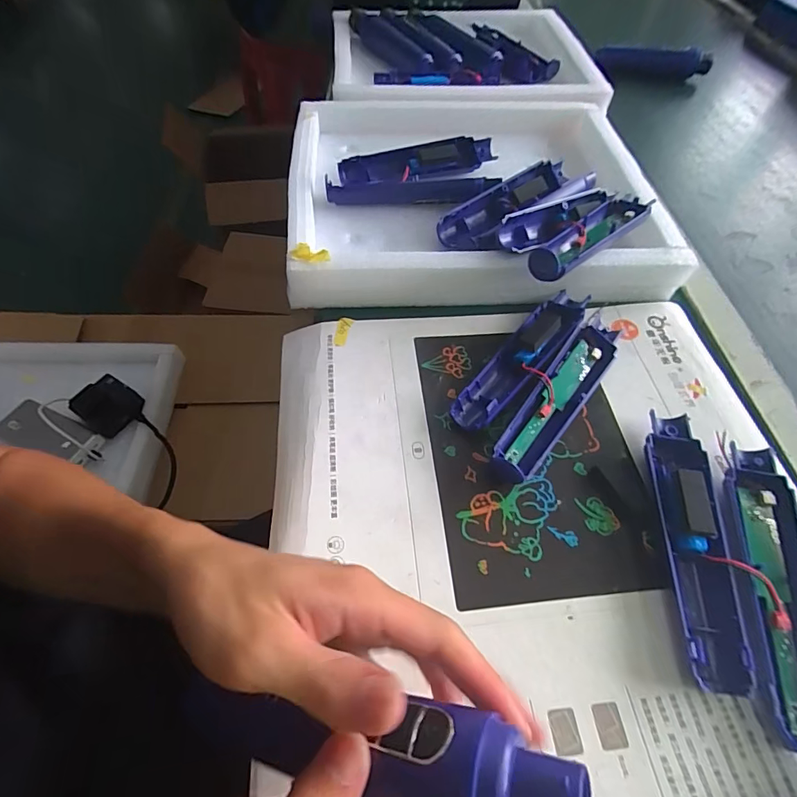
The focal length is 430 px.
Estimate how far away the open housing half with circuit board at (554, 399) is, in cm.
33.3
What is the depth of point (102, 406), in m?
0.62
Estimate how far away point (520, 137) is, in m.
0.42
